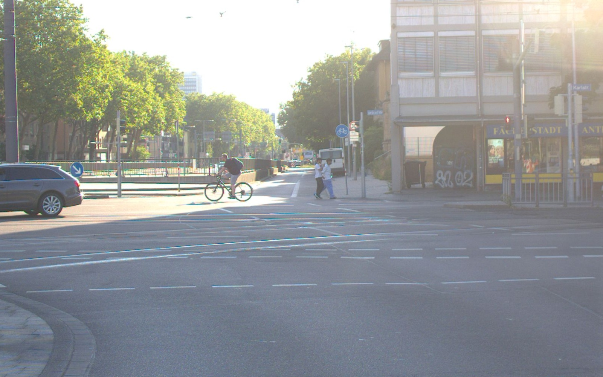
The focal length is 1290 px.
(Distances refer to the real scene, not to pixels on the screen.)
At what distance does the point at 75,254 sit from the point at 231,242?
3484 millimetres

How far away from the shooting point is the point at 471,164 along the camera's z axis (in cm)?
5832

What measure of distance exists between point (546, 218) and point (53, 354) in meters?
21.0

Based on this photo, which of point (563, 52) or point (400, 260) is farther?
point (563, 52)

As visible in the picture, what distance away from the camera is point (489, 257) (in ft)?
62.5

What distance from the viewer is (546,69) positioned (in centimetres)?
5461

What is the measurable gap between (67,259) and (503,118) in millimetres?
35818

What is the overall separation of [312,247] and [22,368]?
12305 mm

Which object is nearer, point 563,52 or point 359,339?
point 359,339

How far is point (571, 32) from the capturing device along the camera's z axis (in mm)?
54462

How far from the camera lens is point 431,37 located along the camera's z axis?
55.0 m

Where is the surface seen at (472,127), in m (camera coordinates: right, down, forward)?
(7.88, -2.82, 59.53)

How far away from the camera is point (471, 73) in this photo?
180ft

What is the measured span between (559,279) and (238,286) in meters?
3.95

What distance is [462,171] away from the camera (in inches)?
2298

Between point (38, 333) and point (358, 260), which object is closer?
point (38, 333)

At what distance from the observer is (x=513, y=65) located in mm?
54989

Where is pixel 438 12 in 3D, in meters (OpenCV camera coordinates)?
(5.89, -7.46, 55.10)

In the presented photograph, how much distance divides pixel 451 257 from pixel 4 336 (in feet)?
31.8

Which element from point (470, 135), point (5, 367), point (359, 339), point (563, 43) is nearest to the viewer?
point (5, 367)

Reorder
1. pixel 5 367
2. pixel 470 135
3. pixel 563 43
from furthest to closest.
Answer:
pixel 470 135 → pixel 563 43 → pixel 5 367

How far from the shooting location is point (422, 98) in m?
55.2

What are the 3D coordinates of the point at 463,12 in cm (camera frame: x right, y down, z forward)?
(694, -745, 5500)
